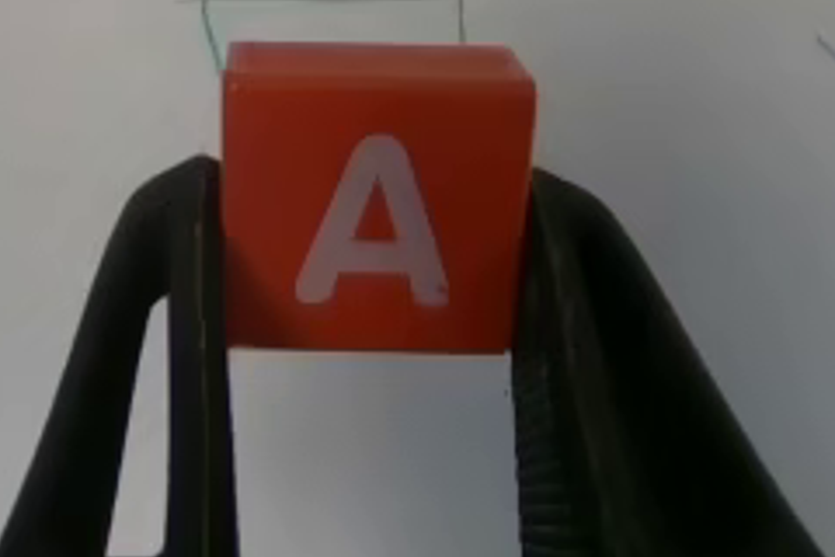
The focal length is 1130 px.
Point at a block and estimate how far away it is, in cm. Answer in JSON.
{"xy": [377, 134], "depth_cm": 10.7}
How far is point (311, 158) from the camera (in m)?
0.108
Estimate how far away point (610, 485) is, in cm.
8.2
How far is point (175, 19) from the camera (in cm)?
21.4
